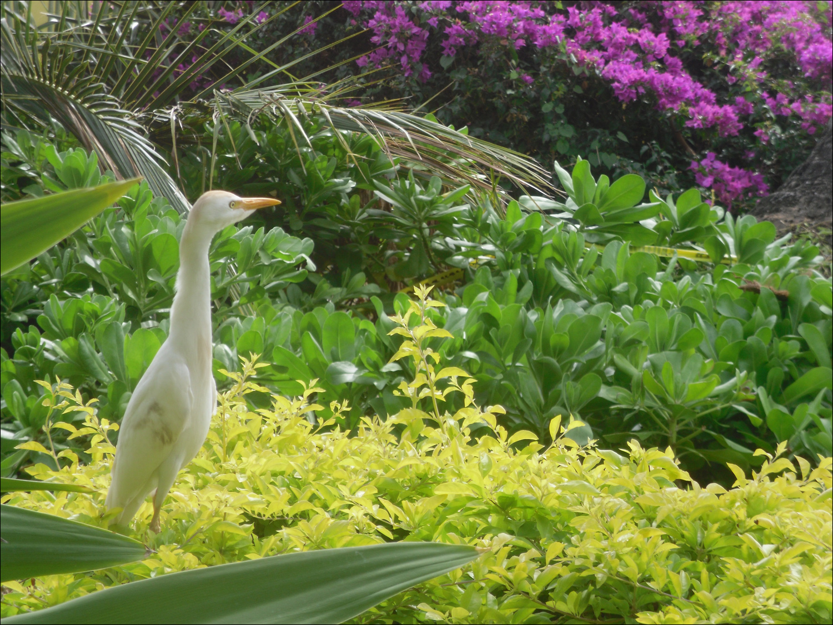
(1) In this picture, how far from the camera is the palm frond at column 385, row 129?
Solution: Roughly 1.90 metres.
